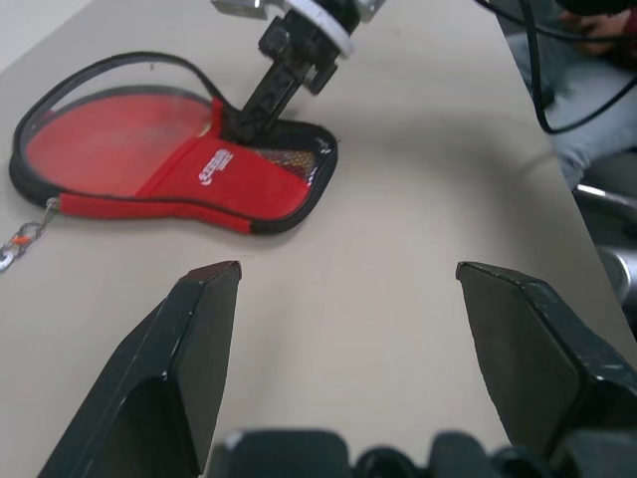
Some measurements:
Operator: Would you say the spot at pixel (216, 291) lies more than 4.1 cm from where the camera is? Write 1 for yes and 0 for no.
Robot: 1
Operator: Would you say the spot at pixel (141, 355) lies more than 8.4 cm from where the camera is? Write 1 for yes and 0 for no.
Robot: 0
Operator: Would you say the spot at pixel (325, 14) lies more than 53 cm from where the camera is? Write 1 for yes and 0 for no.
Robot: 0
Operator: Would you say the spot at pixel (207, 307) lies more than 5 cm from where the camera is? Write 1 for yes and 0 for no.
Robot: 1
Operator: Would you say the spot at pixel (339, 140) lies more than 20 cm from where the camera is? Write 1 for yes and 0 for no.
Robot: 1
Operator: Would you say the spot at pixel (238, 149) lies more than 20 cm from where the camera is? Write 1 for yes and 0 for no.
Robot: 1
